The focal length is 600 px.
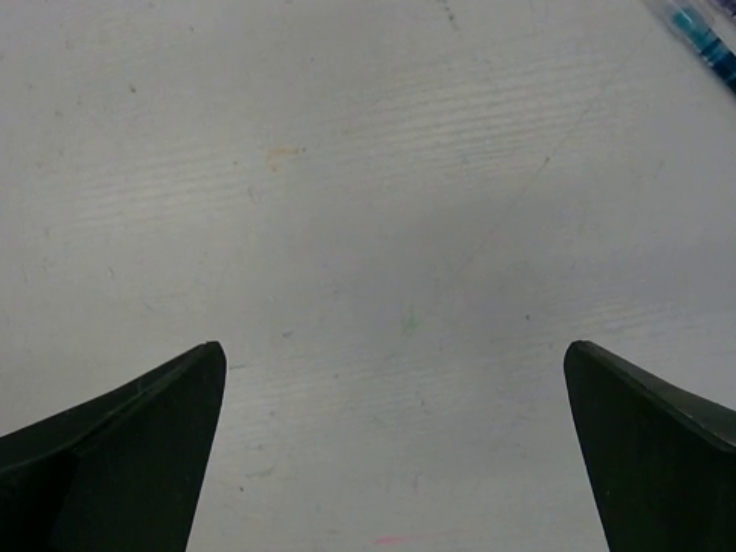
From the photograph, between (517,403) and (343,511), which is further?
(343,511)

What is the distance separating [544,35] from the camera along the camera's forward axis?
0.25 metres

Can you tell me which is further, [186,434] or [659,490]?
[186,434]

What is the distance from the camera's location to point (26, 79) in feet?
1.00

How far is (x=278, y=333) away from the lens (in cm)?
30.0

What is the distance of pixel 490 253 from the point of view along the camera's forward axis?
27.2 centimetres

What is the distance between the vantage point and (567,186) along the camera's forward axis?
0.26 m

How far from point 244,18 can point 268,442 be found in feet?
0.69

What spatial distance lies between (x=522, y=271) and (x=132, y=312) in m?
0.20

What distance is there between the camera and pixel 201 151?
293 mm

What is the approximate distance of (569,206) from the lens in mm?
262

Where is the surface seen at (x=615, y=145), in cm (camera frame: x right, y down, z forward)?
(10.9, -5.7, 25.3)

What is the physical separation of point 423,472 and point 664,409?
215 mm

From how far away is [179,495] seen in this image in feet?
0.40

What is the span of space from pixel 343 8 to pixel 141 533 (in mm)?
234

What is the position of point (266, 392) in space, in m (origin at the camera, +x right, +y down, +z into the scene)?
(-0.051, 0.059, 0.307)

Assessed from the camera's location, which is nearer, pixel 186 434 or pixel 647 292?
pixel 186 434

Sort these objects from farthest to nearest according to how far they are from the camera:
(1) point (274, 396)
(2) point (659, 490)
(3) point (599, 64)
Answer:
1. (1) point (274, 396)
2. (3) point (599, 64)
3. (2) point (659, 490)

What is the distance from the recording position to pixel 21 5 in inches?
11.80

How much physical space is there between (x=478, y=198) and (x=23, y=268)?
24.2 centimetres

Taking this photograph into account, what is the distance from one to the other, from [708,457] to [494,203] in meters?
0.20

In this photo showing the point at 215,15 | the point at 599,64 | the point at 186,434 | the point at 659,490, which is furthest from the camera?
the point at 215,15

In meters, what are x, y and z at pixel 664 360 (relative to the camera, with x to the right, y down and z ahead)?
(0.135, 0.039, 0.264)
